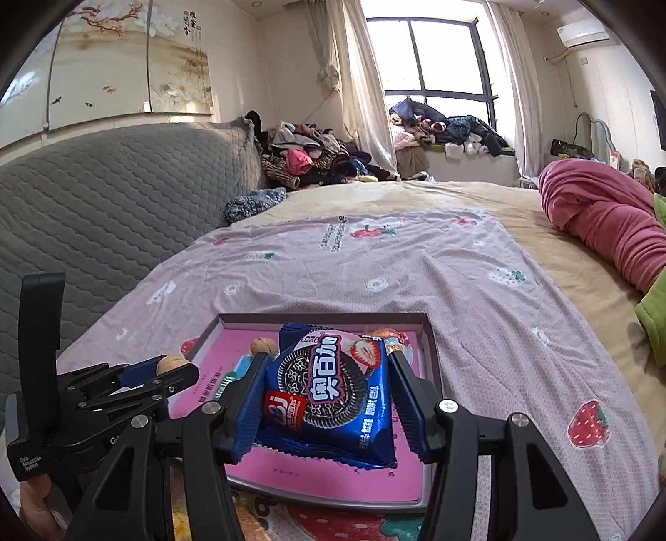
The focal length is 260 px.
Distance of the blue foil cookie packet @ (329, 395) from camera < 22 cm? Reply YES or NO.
YES
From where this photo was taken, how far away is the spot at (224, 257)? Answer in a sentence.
It's about 62 cm away.
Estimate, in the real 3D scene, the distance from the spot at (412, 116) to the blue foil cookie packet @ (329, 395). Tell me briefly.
Somewhere around 291 cm.
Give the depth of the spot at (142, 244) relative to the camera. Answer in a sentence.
That's 68 cm.
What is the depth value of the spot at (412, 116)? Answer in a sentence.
That's 214 cm.
